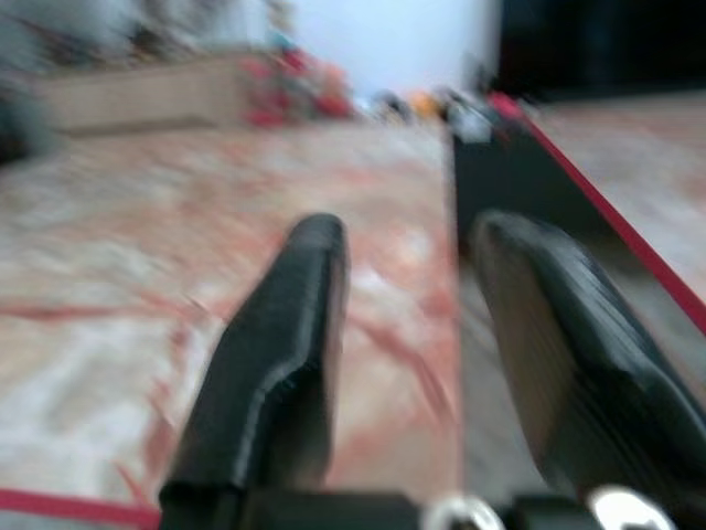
The surface at (419, 440) and the surface at (21, 322): which of them is farther from the lens?
Answer: the surface at (21, 322)
Report the depth value at the surface at (374, 213). Use centimeters.
Answer: around 46.1 centimeters
Is the surface at (95, 314) nearer to the point the photo was taken from than the surface at (104, 385)?
Answer: nope
